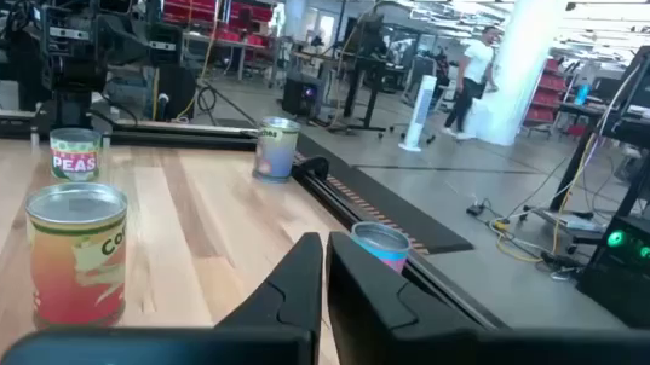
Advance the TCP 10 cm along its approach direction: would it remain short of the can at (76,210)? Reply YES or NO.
YES
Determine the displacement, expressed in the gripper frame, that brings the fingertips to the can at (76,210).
Left: 6.1 in / down: 2.2 in / forward: 6.0 in
